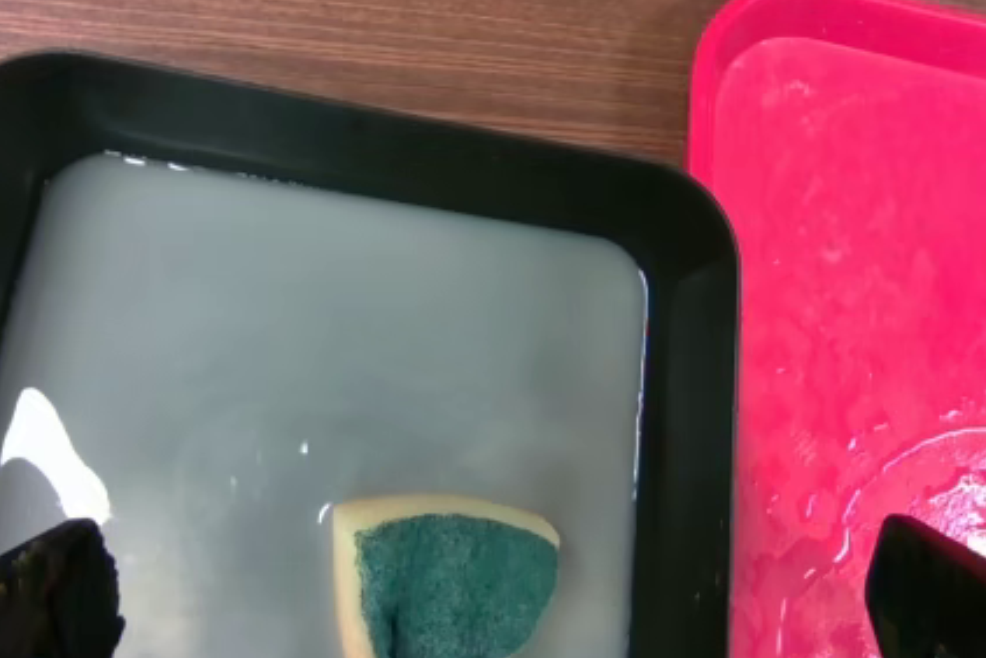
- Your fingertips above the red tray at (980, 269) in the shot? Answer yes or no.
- No.
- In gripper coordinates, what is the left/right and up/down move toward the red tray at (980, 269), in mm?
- Move the gripper 163mm right and 32mm down.
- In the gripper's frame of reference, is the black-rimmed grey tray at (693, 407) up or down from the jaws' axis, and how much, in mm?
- The gripper should go 41mm down.
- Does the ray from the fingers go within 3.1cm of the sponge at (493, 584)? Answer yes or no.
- no
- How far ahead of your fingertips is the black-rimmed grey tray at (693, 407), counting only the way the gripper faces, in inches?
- Approximately 3.6in.
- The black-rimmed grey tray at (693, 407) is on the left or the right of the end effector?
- Right, no doubt.
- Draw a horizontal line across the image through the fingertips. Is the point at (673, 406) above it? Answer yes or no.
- Yes.
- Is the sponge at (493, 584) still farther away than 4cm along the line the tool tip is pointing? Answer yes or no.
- yes
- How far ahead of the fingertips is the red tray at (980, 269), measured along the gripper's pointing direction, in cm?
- That'd be 15.9cm.
